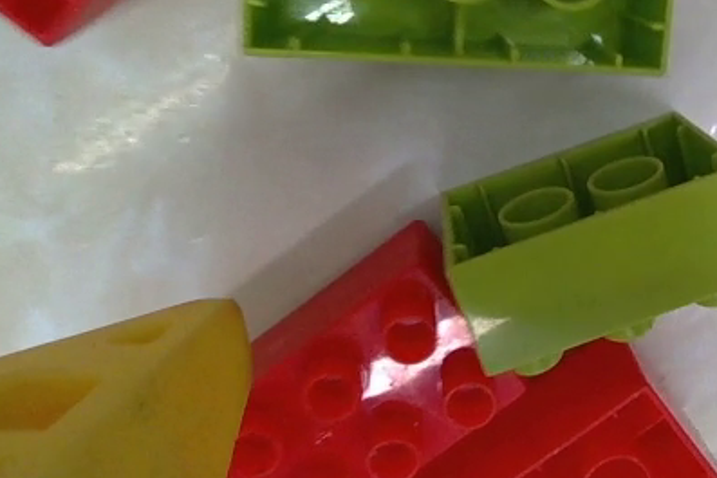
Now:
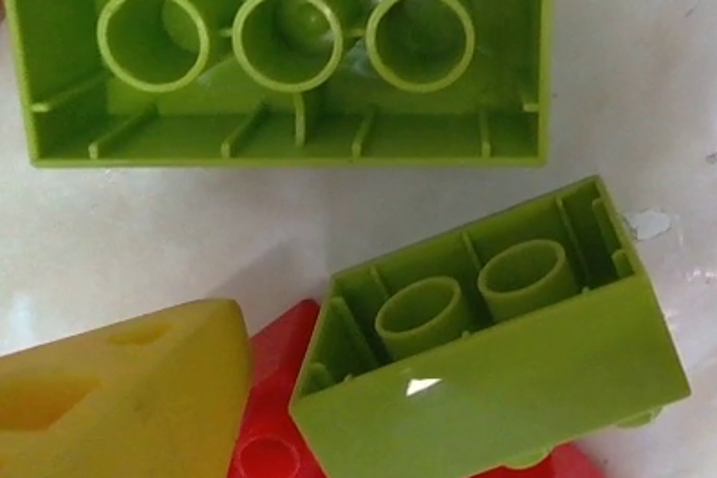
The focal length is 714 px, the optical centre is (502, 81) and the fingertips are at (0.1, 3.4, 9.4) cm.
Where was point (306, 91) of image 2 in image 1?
[474, 4]
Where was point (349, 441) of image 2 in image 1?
[491, 303]
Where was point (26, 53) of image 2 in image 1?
out of view
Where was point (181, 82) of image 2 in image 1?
out of view
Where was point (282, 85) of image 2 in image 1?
out of view
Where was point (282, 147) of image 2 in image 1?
[447, 52]
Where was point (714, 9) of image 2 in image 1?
out of view
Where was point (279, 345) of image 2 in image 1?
[409, 249]
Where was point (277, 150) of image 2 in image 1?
[445, 53]
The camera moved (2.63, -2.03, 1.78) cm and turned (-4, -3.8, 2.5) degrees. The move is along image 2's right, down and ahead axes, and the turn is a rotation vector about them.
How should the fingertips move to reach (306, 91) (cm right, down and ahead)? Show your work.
Same point in image 1: (474, 4)
Lens distortion: small
With the camera's turn undone = (474, 4) rotated by (4, 3.8, -2.5) degrees = (517, -47)
Shift in x = 517 - 306 = 211 px
Pixels from centre = 517 - 502 = 15 px
Depth = (focal length * move right - pixels from centre * move ahead) / shift = (714 * 2.63 - 15 * 1.78) / 211 = (1877.82 - 26.7) / 211 = 1851.12 / 211 = 8.8 cm
Right of the camera = (x - centre x) * depth / focal length = (306 - 502) * 8.8 / 714 = -2.4 cm
Down from the camera = (y - centre y) * depth / focal length = (91 - 81) * 8.8 / 714 = 0.1 cm
Offset = (right, down, depth) - fingertips = (-2.4, 0.1, 8.8) - (0.1, 3.4, 9.4) = (-2.5, -3.3, -0.6) cm
Is that point where the fingertips would close? no
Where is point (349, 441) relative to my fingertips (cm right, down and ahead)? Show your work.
Same point in image 1: (491, 303)
Lens distortion: small
With the camera's turn undone = (491, 303) rotated by (4, 3.8, -2.5) degrees = (547, 249)
Shift in x = 547 - 349 = 198 px
Pixels from centre = 547 - 502 = 45 px
Depth = (focal length * move right - pixels from centre * move ahead) / shift = (714 * 2.63 - 45 * 1.78) / 198 = (1877.82 - 80.1) / 198 = 1797.72 / 198 = 9.1 cm
Right of the camera = (x - centre x) * depth / focal length = (349 - 502) * 9.1 / 714 = -1.9 cm
Down from the camera = (y - centre y) * depth / focal length = (441 - 81) * 9.1 / 714 = 4.6 cm
Offset = (right, down, depth) - fingertips = (-1.9, 4.6, 9.1) - (0.1, 3.4, 9.4) = (-2.0, 1.2, -0.3) cm
Is that point where the fingertips would close? maybe
